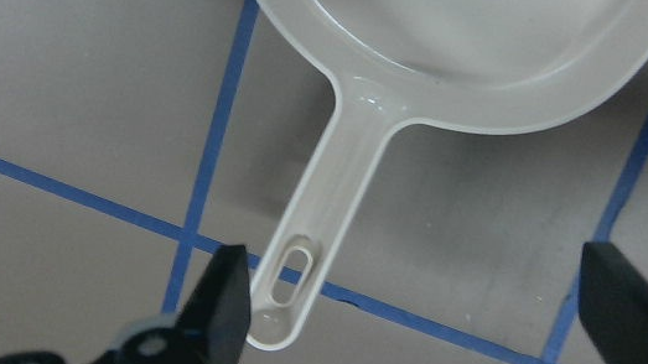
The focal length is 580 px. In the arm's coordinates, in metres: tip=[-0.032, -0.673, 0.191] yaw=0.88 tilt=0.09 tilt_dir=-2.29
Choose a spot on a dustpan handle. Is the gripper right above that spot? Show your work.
Dustpan handle: at (367, 118)
Going straight down, the gripper lands at: (428, 116)
Gap right in the image ≈ -0.029 m
Gap up in the image ≈ 0.011 m
Image right, in the arm's axes = (cos(yaw), sin(yaw)) = (cos(0.88), sin(0.88)) = (0.637, 0.771)
Image up, in the arm's axes = (-sin(yaw), cos(yaw)) = (-0.771, 0.637)
Move = gap right · image right + gap up · image up = -0.029 · (0.637, 0.771) + 0.011 · (-0.771, 0.637) = (-0.027, -0.015) m
Goal = tip + move = (-0.032, -0.673) + (-0.027, -0.015) = (-0.059, -0.688) m
Distance to move = √((-0.027)² + (-0.015)²) = 0.031 m
Lined up (within 0.02 m)? 0.031 ≥ 0.02, so no
